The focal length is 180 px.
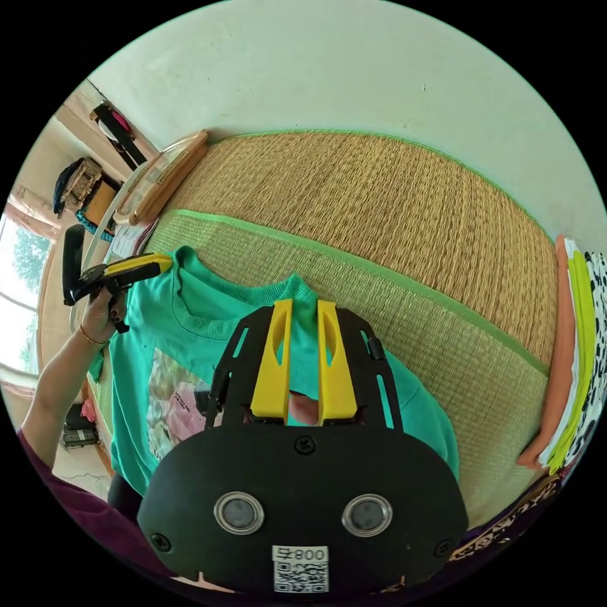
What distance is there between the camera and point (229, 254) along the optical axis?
235mm

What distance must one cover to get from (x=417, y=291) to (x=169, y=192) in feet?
1.851

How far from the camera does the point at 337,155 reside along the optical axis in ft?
0.747

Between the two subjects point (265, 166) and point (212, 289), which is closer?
point (212, 289)

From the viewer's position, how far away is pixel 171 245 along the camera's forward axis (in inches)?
11.18

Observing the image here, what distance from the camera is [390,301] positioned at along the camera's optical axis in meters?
0.174

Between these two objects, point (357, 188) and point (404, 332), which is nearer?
point (404, 332)

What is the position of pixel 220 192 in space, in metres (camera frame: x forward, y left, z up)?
(0.277, 0.159, 0.221)

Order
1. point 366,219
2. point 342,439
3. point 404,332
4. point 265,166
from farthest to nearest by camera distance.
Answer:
point 265,166
point 366,219
point 404,332
point 342,439

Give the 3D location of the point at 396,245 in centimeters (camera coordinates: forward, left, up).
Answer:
(18.4, -10.8, 7.2)

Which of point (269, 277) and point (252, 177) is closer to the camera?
point (269, 277)

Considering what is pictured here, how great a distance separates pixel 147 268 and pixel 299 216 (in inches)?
9.73

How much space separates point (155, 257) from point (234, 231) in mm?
143

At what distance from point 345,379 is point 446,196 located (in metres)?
0.283

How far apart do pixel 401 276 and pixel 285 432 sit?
0.607ft

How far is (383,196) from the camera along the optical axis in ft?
0.645

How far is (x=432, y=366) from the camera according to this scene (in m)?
0.151

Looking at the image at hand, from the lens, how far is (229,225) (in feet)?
0.810

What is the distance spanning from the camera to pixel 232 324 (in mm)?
205

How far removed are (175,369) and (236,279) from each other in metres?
0.168

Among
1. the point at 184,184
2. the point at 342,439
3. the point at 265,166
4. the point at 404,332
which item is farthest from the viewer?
the point at 184,184

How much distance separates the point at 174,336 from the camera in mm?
228

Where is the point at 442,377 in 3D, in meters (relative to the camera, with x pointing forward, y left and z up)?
(0.145, -0.149, -0.074)
